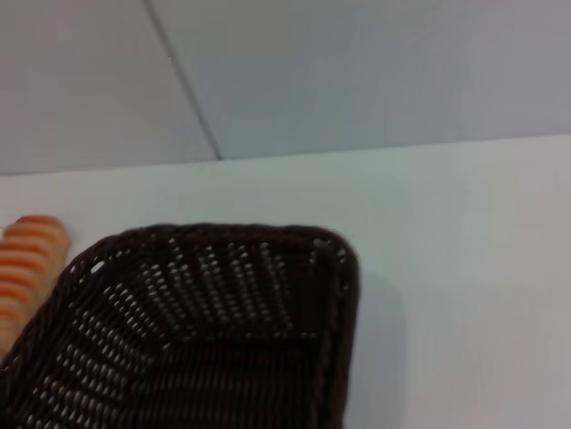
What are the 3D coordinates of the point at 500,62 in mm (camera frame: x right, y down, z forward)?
(168, -124, 439)

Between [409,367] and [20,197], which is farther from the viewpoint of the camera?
[20,197]

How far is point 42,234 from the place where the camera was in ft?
1.655

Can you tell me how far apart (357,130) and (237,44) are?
5.53 inches

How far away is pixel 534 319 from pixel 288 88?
0.909 ft

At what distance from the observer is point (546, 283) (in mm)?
410

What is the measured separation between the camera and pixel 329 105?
0.500 meters

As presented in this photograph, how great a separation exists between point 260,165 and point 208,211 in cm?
7.4

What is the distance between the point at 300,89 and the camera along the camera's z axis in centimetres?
48.9

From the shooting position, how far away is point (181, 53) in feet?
1.548

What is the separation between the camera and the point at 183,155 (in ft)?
1.875

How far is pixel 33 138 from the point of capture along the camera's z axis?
0.573 metres

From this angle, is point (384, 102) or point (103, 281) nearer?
point (103, 281)

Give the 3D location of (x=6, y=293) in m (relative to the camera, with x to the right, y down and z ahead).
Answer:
(-0.234, 0.064, 0.449)

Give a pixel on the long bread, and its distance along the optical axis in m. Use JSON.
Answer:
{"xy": [26, 267], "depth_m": 0.475}

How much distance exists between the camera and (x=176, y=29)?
1.489ft

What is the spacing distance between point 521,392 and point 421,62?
263 millimetres

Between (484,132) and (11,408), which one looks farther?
(484,132)

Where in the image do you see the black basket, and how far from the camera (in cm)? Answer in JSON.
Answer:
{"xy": [206, 331], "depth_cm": 44.6}
